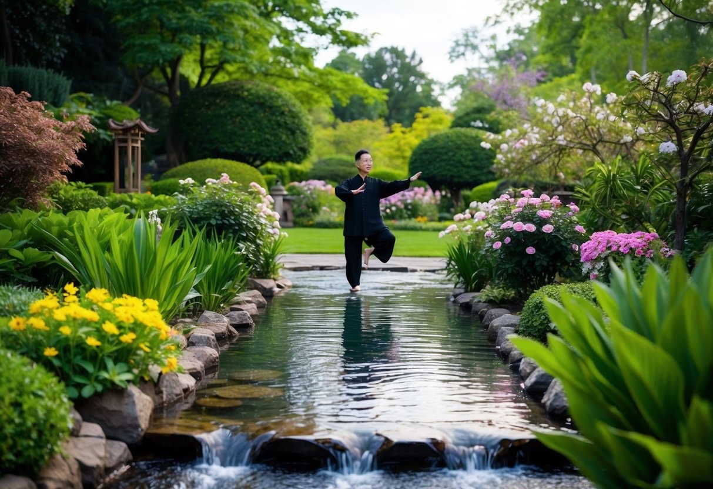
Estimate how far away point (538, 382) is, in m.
5.492
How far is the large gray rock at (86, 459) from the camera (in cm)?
396.1
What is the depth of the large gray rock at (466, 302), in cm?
992.2
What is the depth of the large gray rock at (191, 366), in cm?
579.7
